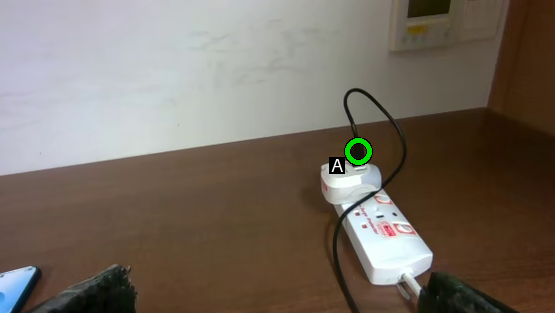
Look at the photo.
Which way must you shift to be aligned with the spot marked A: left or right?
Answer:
Right.
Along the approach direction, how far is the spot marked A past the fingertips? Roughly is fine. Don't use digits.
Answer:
Two hundred seventy-seven millimetres.
